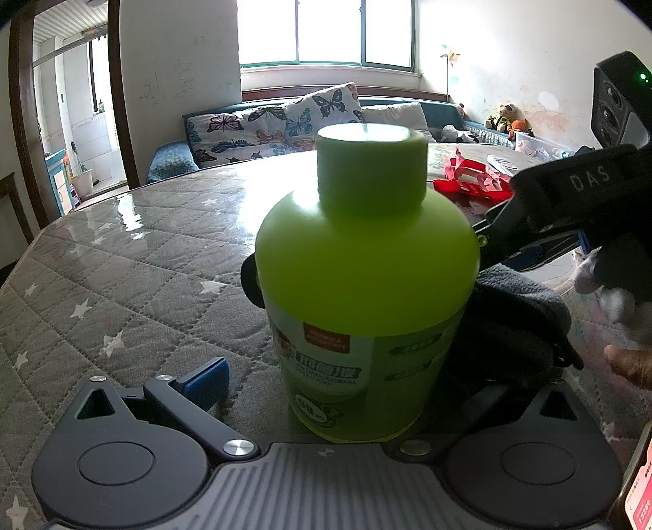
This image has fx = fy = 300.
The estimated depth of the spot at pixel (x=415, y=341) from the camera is 8cm.
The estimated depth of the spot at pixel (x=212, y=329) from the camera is 18cm.
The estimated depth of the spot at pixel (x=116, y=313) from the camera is 19cm.
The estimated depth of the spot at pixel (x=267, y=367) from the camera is 16cm.
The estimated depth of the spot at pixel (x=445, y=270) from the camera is 7cm.
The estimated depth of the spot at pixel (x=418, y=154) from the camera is 7cm.
